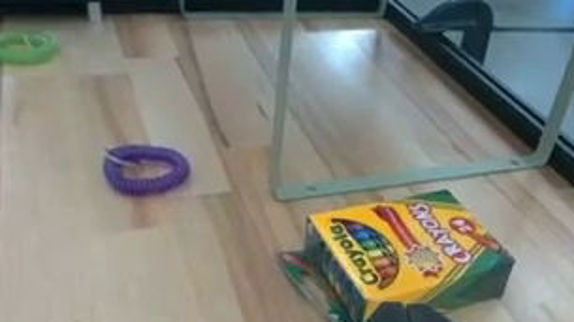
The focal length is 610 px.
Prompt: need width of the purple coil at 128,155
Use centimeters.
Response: About 5.2 cm

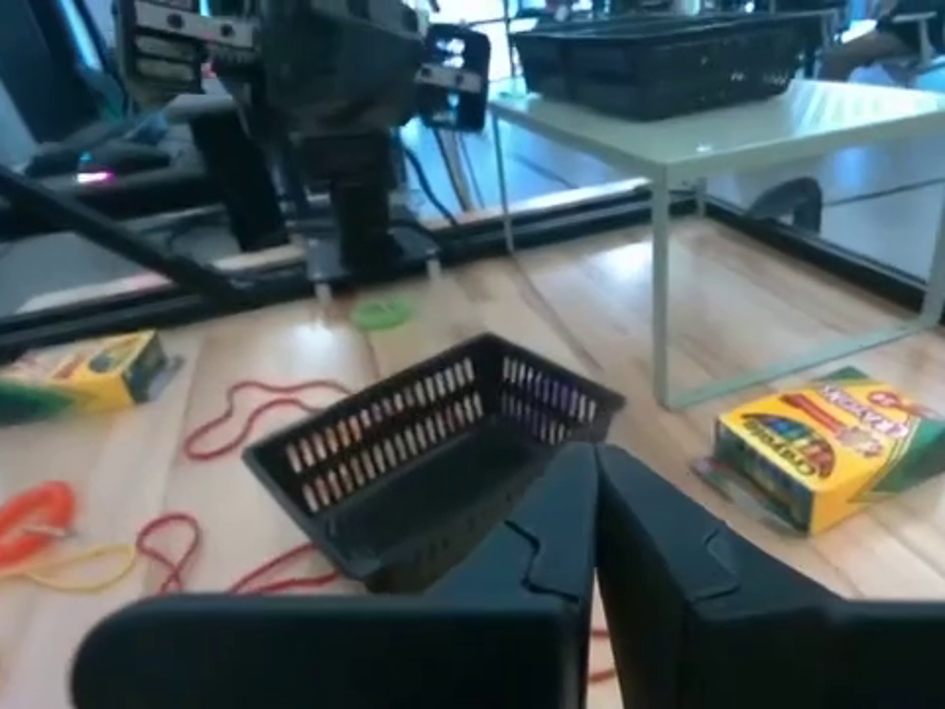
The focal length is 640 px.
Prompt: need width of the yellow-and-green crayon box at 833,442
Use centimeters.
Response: About 10.2 cm

